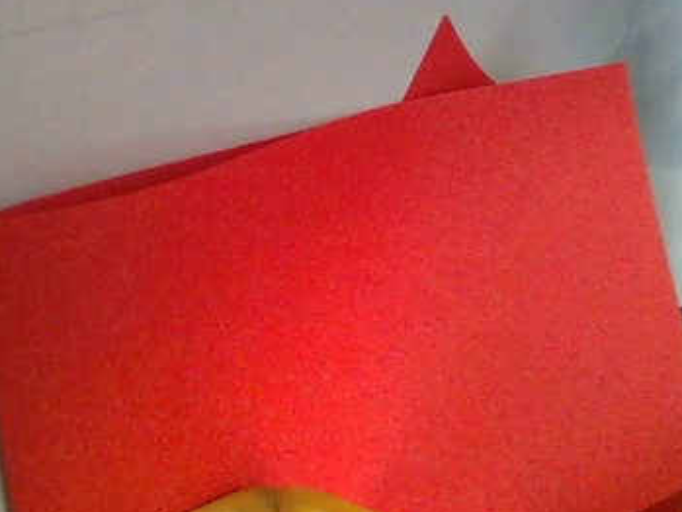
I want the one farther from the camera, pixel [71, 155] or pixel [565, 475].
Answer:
Pixel [565, 475]
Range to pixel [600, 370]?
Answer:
12 centimeters
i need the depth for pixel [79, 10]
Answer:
6 centimeters
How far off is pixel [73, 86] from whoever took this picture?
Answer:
6 centimeters
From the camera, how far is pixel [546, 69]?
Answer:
13 centimeters
